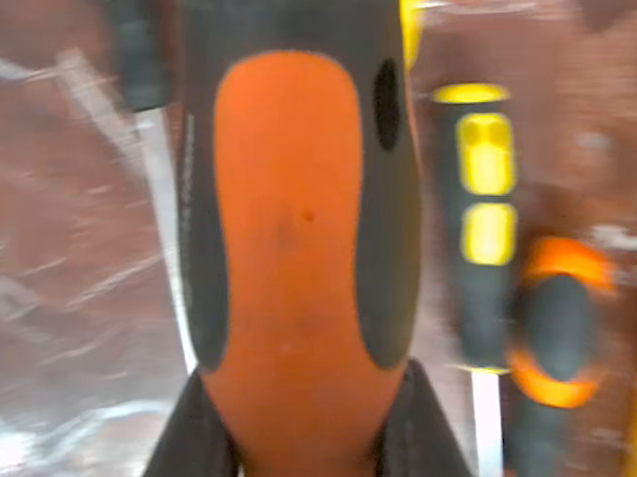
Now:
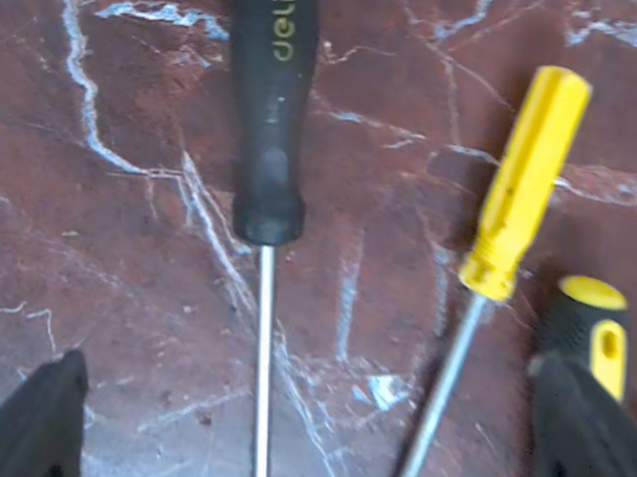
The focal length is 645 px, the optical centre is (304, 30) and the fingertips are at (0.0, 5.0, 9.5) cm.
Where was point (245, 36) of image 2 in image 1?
out of view
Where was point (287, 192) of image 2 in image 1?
[151, 59]
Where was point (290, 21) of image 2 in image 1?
out of view
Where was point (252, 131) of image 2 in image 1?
[107, 10]
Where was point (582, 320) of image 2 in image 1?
[450, 118]
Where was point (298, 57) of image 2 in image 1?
out of view
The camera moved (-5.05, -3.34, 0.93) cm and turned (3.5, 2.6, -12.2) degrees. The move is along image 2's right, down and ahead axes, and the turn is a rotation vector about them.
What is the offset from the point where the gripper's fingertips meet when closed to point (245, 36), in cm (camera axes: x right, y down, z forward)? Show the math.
In image 1: out of view, so can't triangulate
Estimated depth ≈ 17.7 cm
Right of the camera = (x − centre x) × depth ÷ focal length = (245 − 304) × 17.7 ÷ 645 = -1.6 cm
Down from the camera = (y − centre y) × depth ÷ focal length = (36 − 30) × 17.7 ÷ 645 = 0.2 cm
Offset = (right, down, depth) − fingertips = (-1.6, 0.2, 17.7) − (0.0, 5.0, 9.5) = (-1.6, -4.8, 8.2) cm
Between the fingers? no
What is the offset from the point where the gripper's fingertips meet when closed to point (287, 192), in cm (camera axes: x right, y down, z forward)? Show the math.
In image 1: (151, 59)
Lens distortion: small
Corrected for the turn = (151, 59) rotated by (-3.5, -2.6, 12.2) degrees = (112, 62)
Parallax in x = 112 − 287 = -175 px
Pixels from centre = 112 − 304 = -192 px
Depth = (focal length × move right − pixels from centre × move ahead) ÷ parallax = (645 × (-5.05) − (-192) × 0.93) ÷ (-175) = (-3257.25 − (-178.56)) ÷ (-175) = -3078.69 ÷ (-175) = 17.6 cm
Right of the camera ≈ -0.5 cm
Down from the camera ≈ 4.2 cm
Offset = (right, down, depth) − fingertips = (-0.5, 4.2, 17.6) − (0.0, 5.0, 9.5) = (-0.5, -0.8, 8.1) cm
Between the fingers? no
